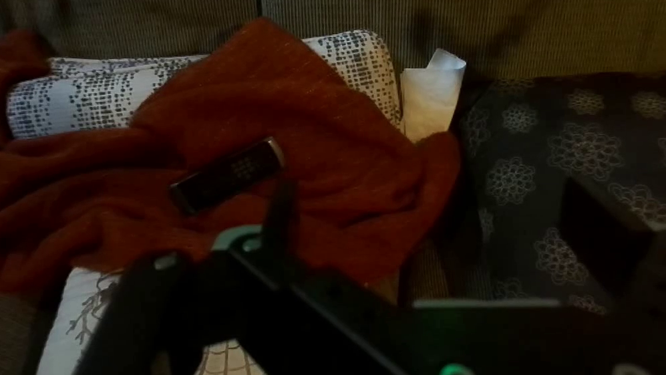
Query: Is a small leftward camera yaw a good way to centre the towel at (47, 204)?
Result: yes
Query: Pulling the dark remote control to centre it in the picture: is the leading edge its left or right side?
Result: right
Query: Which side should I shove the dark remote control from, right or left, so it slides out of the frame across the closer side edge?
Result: right
